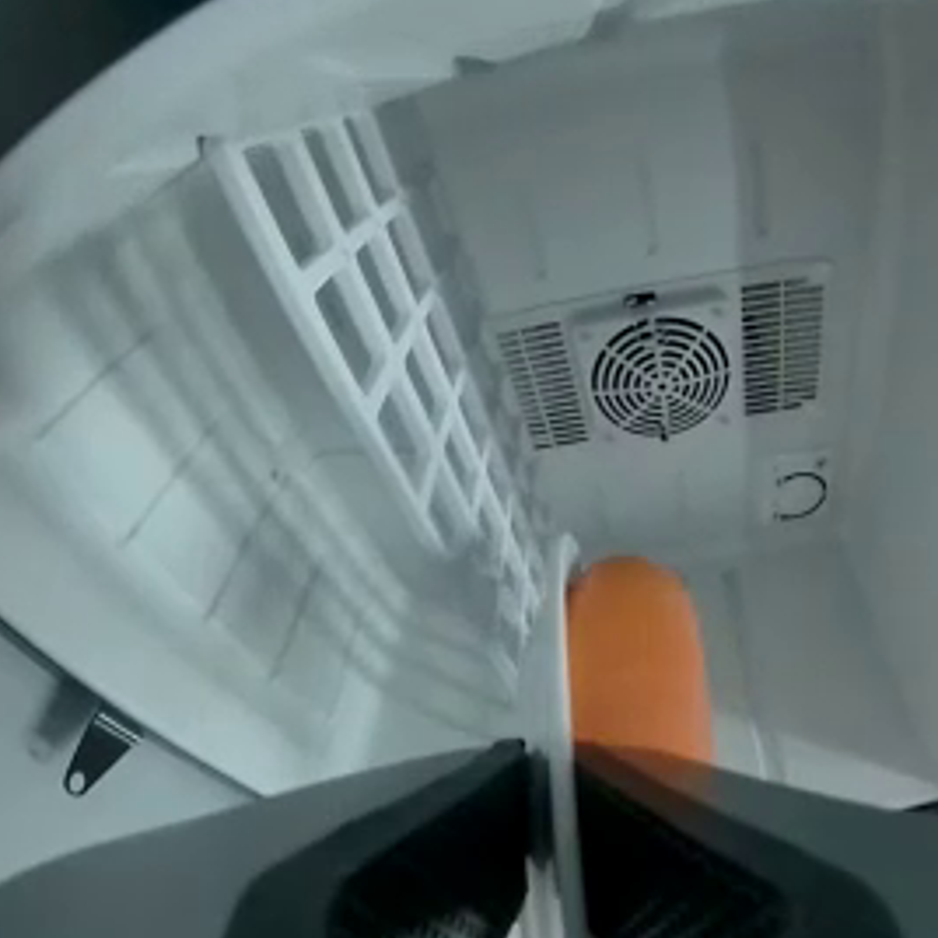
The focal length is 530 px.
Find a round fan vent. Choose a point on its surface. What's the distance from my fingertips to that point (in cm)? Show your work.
Where the fingertips would meet: pixel (576, 722), depth ≈ 11.0 cm
Round fan vent: pixel (663, 369), depth ≈ 29.7 cm
Forward = object depth - fingertip depth = 29.7 - 11.0 = 18.7 cm
Right of the fingertips ≈ 6.3 cm
Down from the fingertips ≈ -11.8 cm
Straight-line distance = √(forward² + right² + down²) = √(18.7² + 6.3² + (-11.8)²) = 23.0 cm
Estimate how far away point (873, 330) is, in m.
0.272
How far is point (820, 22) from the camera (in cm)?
16.9
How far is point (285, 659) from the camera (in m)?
0.305
